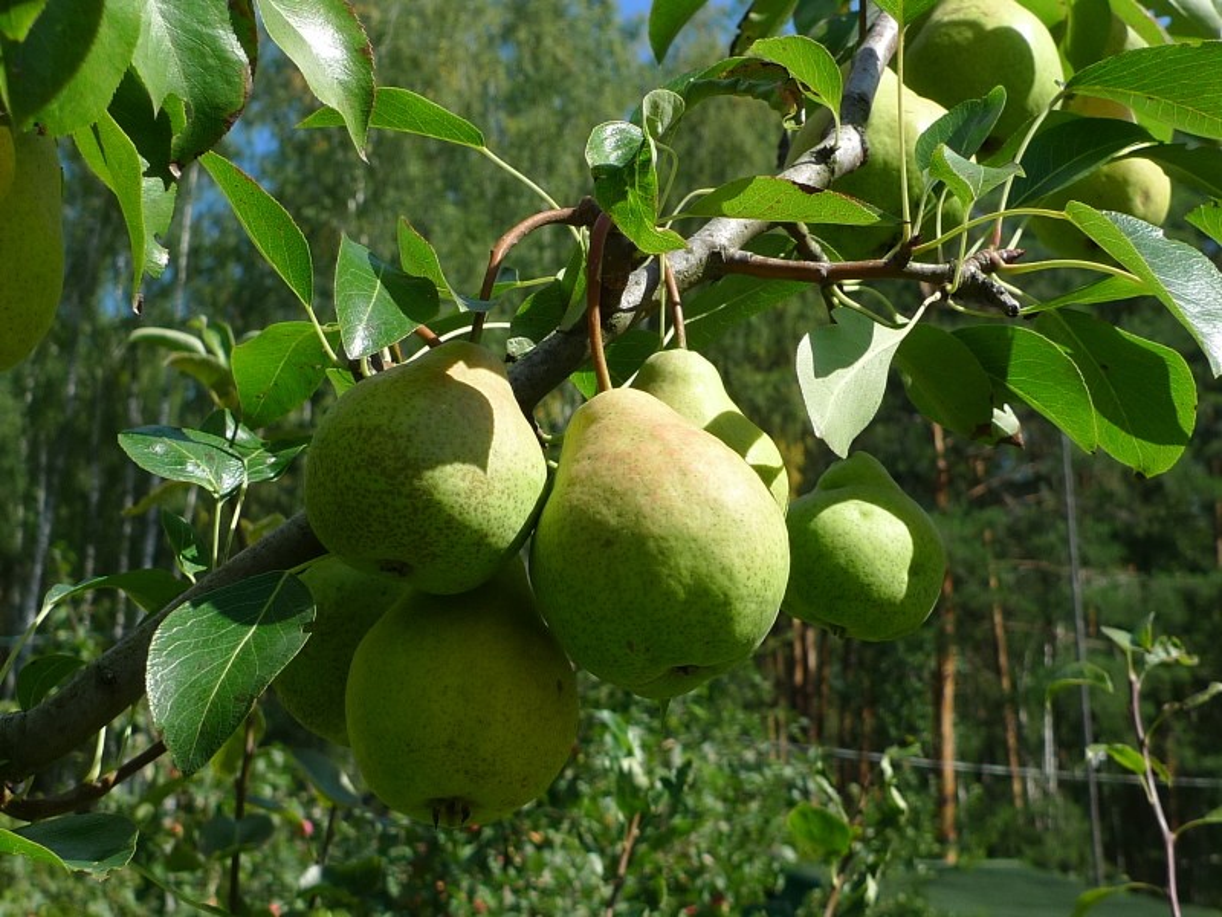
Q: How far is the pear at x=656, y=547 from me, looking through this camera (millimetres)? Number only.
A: 484
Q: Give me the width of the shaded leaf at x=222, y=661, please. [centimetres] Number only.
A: 3.2
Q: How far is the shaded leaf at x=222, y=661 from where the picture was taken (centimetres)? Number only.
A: 49.4
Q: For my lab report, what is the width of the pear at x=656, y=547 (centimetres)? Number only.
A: 6.9
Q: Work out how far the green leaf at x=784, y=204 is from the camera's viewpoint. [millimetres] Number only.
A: 526
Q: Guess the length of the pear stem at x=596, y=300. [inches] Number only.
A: 2.0
